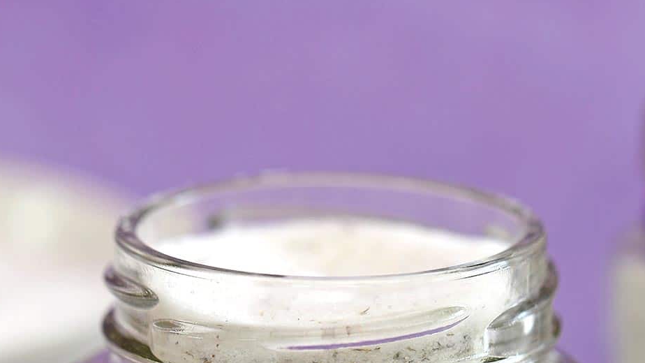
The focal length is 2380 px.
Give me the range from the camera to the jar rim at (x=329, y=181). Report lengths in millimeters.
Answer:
about 316 millimetres
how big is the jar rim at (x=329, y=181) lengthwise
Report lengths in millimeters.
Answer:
about 54 millimetres
